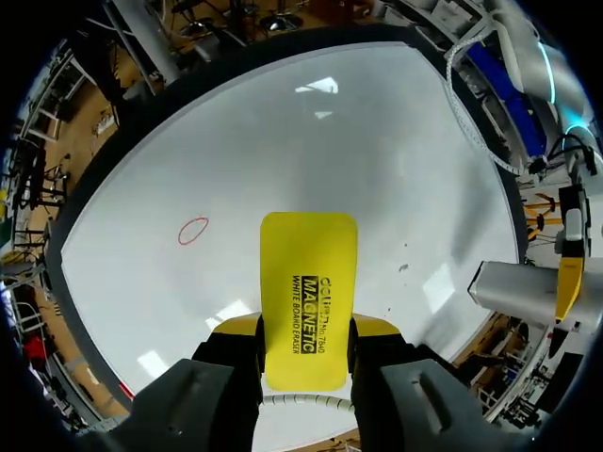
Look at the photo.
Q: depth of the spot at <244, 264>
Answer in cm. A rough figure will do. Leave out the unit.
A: 20
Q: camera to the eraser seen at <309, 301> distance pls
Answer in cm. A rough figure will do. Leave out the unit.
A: 9
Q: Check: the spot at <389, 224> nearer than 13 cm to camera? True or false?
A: false
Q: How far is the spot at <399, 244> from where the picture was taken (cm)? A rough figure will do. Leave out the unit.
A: 22
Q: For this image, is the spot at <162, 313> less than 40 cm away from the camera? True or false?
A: true
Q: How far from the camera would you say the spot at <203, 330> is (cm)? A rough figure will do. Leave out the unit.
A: 20
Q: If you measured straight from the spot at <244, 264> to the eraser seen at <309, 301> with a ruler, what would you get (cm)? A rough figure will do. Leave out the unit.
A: 14
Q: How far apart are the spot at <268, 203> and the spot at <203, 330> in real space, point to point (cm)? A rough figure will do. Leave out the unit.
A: 17
